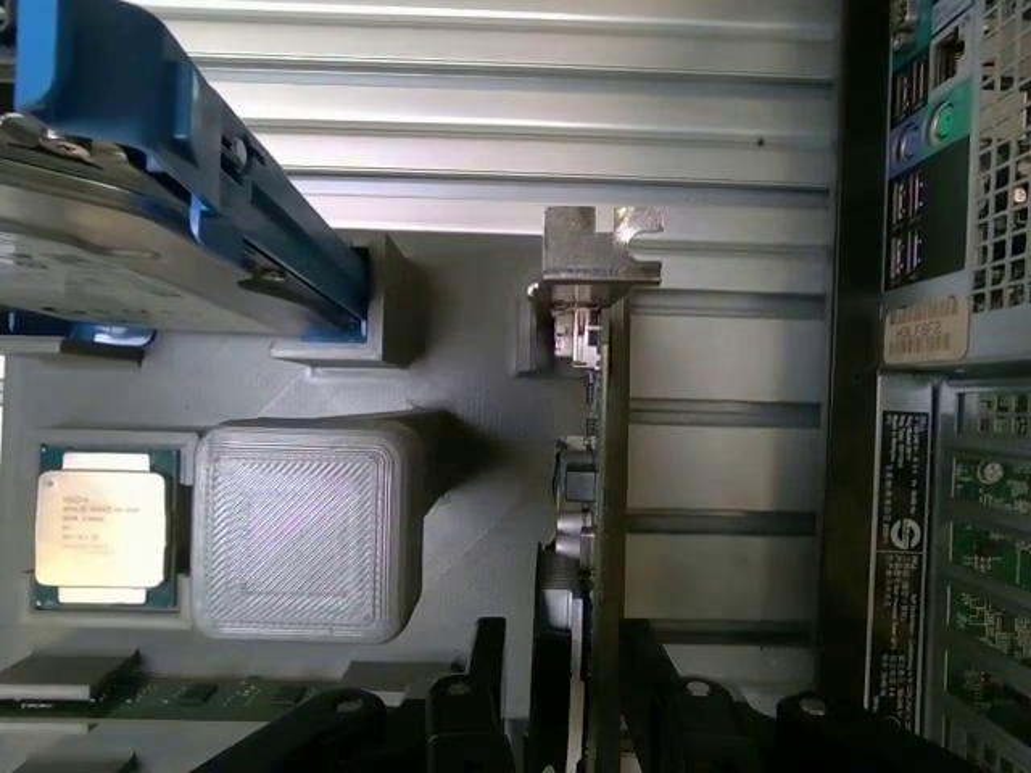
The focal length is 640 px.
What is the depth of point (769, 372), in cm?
22.8
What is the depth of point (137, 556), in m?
0.20
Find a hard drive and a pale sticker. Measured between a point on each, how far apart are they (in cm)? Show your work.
Hard drive: at (145, 210), depth ≈ 8.9 cm
Pale sticker: at (923, 330), depth ≈ 18.8 cm
Gap across the image ≈ 17.5 cm
Depth gap = 18.8 - 8.9 = 9.9 cm
Distance = √(gap across the image² + depth gap²) = √(17.5² + 9.9²) = 20.1 cm
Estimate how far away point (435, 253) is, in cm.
22.4
